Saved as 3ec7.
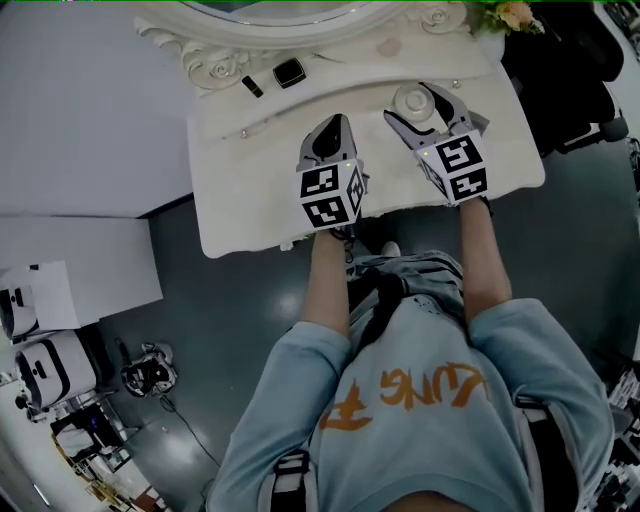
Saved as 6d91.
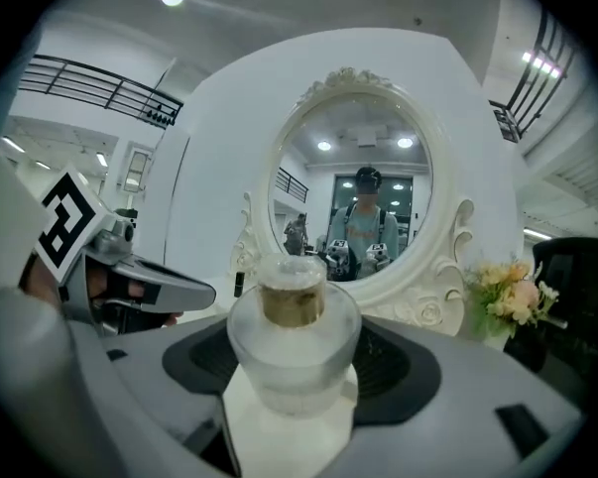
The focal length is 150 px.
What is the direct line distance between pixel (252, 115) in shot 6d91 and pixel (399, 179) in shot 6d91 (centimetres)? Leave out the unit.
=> 70.7
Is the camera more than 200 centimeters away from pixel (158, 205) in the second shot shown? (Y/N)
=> N
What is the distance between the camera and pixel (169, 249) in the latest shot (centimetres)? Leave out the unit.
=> 105.8
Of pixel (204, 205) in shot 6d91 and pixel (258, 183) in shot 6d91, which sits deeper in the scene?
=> pixel (204, 205) in shot 6d91
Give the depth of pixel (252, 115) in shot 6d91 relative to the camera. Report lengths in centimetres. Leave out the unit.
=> 58.3
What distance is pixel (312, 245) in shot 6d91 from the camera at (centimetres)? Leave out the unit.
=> 41.4
